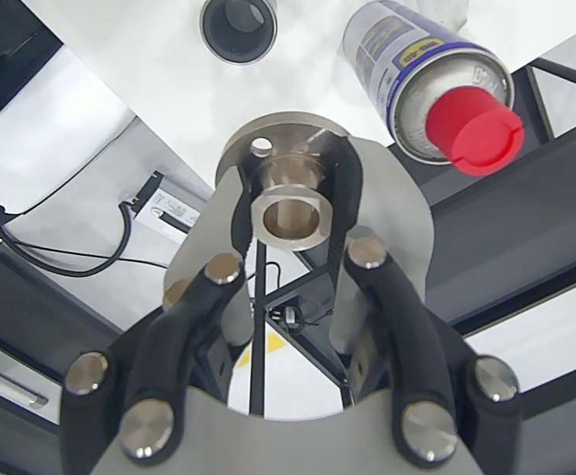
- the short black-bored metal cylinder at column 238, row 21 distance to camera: 29 centimetres
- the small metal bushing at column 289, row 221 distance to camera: 13 centimetres
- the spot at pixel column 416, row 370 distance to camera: 7 centimetres
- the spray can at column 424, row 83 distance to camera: 17 centimetres
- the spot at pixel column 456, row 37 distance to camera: 17 centimetres
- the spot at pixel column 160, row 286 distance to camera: 130 centimetres
